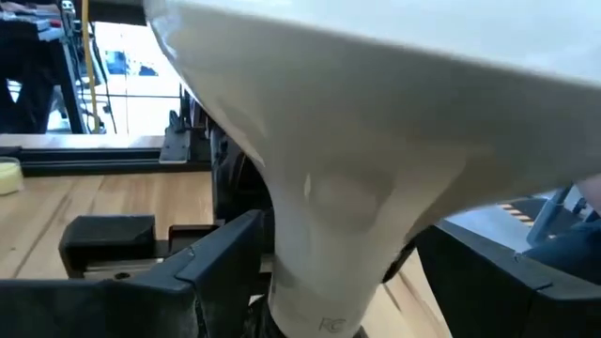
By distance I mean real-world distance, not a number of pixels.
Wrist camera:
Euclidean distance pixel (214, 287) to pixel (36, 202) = 22.2 in
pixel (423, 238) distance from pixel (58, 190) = 23.8 in
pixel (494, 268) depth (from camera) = 2.5 in
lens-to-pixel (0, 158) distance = 19.5 in
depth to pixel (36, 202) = 18.5 in
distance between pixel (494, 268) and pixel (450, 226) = 0.9 in
